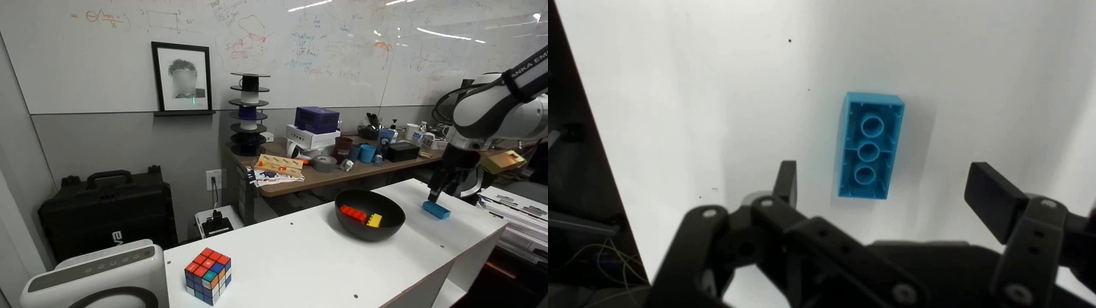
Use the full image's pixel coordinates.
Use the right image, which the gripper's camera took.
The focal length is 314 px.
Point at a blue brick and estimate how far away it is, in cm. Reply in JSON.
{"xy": [866, 188], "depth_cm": 20.9}
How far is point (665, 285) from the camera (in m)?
0.077
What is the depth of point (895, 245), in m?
0.096
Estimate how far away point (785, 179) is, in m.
0.134
